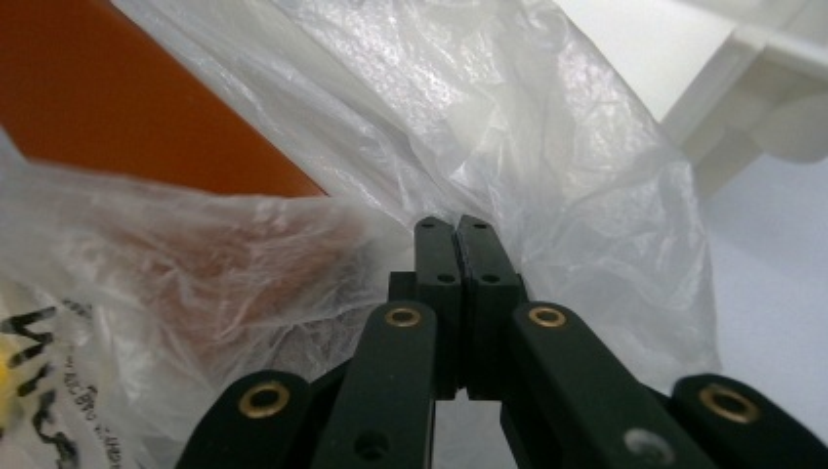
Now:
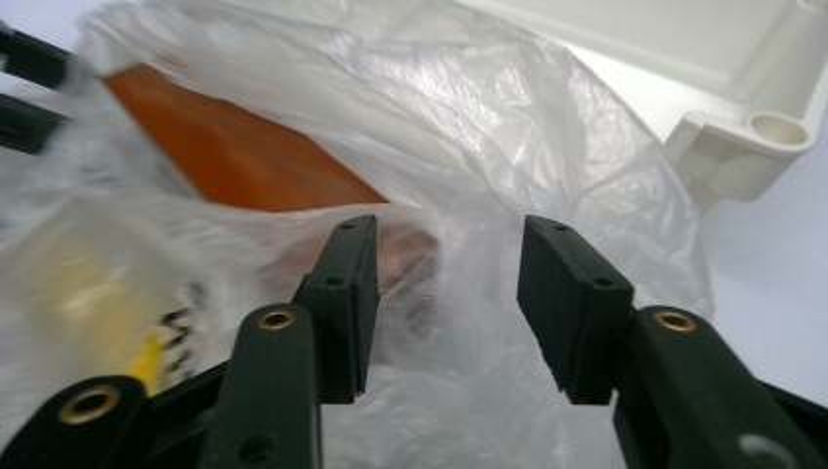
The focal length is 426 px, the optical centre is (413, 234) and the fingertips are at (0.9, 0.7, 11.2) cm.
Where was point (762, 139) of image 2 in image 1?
out of view
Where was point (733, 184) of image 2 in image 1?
[789, 138]
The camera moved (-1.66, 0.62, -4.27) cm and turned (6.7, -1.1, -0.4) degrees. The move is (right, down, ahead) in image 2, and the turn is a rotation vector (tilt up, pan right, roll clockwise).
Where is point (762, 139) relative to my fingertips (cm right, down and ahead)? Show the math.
Same point in image 1: out of view, so can't triangulate
Depth by eye ≈ 13.1 cm
Right of the camera ≈ 10.9 cm
Down from the camera ≈ -2.9 cm
From the fingertips = (right, down, depth) − fingertips = (10.9, -2.9, 13.1) − (0.9, 0.7, 11.2) = (10.0, -3.6, 1.9) cm
Between the fingers? no
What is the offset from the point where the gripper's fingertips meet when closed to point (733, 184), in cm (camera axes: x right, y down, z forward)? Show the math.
Same point in image 1: (789, 138)
Lens distortion: small
With the camera's turn undone = (789, 138) rotated by (-6.7, 1.1, 0.4) degrees = (797, 191)
Disparity in x = 797 − 733 = 64 px
Pixels from centre = 797 − 413 = 384 px
Depth = (focal length × move right − pixels from centre × move ahead) ÷ disparity = (426 × (-1.66) − 384 × (-4.27)) ÷ 64 = (-707.16 − (-1639.68)) ÷ 64 = 932.52 ÷ 64 = 14.6 cm
Right of the camera = (x − centre x) × depth ÷ focal length = (733 − 413) × 14.6 ÷ 426 = 11.0 cm
Down from the camera = (y − centre y) × depth ÷ focal length = (184 − 234) × 14.6 ÷ 426 = -1.7 cm
From the fingertips = (right, down, depth) − fingertips = (11.0, -1.7, 14.6) − (0.9, 0.7, 11.2) = (10.1, -2.4, 3.4) cm
Between the fingers? no
